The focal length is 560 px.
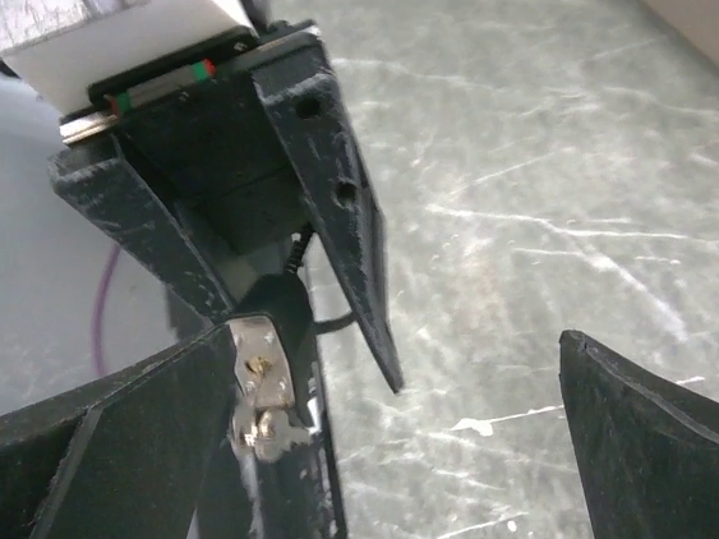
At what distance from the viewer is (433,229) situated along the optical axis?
50.5 centimetres

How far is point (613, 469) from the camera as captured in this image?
102mm

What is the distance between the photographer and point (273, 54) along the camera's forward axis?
15.6cm

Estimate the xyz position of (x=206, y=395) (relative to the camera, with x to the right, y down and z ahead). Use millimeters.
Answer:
(-36, 30, 136)

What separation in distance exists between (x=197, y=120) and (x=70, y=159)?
35 millimetres

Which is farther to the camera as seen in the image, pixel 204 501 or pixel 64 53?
pixel 204 501

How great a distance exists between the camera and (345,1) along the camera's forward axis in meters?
0.576

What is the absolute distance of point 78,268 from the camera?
21.93 inches

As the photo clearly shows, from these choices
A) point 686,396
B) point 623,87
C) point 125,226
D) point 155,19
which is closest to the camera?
point 686,396

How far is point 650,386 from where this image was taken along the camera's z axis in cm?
9.6

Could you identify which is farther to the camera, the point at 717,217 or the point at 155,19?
the point at 717,217

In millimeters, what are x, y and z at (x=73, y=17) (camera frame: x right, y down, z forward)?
(-53, -47, 109)

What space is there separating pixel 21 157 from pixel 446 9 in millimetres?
459

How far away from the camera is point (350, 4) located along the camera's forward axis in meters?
0.574

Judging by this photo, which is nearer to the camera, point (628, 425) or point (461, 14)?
point (628, 425)

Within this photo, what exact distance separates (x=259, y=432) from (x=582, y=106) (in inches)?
18.30

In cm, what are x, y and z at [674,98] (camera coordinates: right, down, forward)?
(29.4, -15.9, 48.9)

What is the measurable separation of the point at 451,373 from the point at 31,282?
1.351 feet

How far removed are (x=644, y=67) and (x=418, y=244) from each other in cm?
27.5

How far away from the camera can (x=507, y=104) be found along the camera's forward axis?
20.40 inches

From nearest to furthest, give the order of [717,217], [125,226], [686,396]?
[686,396] → [125,226] → [717,217]

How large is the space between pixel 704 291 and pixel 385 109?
33.6cm

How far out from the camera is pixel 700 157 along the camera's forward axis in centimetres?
47.3
